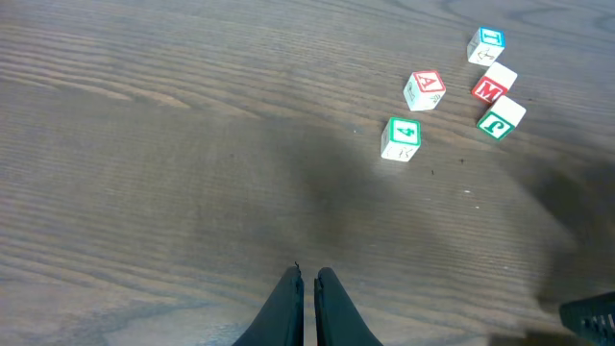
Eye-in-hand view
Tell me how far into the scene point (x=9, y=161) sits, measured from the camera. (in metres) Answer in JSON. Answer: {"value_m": 0.280}
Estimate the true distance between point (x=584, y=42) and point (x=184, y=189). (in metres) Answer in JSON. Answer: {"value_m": 0.564}
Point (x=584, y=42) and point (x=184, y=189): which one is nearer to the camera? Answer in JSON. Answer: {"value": "point (x=184, y=189)"}
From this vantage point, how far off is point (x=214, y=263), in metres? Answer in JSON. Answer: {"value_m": 0.257}
